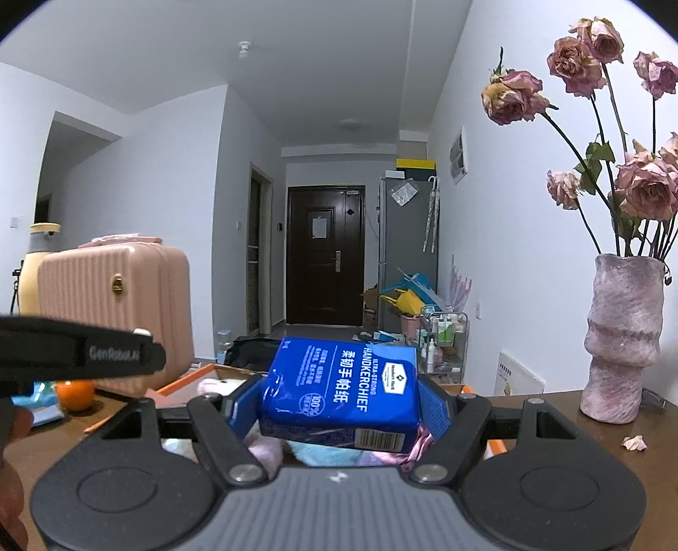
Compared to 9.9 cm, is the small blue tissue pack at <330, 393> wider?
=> no
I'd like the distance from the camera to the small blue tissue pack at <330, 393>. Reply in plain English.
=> The small blue tissue pack at <330, 393> is at a depth of 128 mm.
